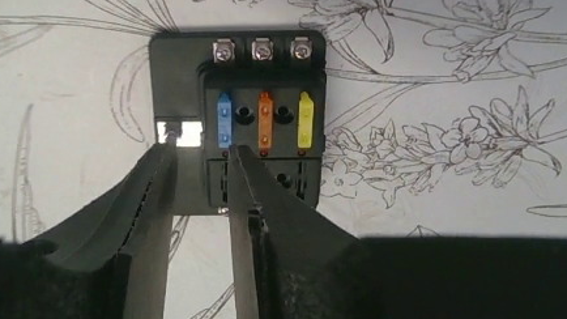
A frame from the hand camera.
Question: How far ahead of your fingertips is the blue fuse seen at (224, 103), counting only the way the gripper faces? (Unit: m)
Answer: Estimated 0.036 m.

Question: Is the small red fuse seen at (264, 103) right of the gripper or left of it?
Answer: Pretty sure it's right.

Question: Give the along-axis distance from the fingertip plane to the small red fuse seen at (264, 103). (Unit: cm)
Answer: The small red fuse seen at (264, 103) is 3.6 cm ahead.

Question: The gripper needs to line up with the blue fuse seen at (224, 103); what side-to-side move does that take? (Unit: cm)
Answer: Looks like 1.1 cm to the right.

